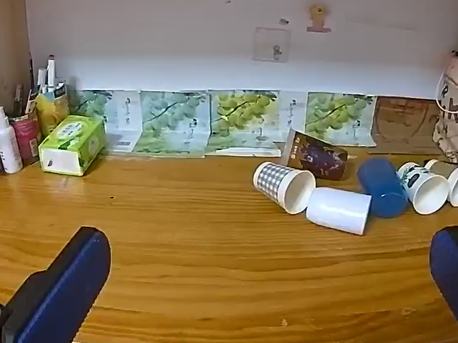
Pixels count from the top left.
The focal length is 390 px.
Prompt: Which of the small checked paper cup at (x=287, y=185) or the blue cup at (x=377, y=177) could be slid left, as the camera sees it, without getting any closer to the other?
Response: the small checked paper cup

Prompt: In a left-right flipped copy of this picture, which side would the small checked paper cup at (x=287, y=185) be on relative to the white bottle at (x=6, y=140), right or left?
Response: left

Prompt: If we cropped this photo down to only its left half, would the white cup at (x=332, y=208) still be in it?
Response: no

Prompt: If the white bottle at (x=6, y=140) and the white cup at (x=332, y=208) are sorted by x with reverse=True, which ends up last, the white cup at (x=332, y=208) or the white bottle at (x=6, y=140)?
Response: the white bottle

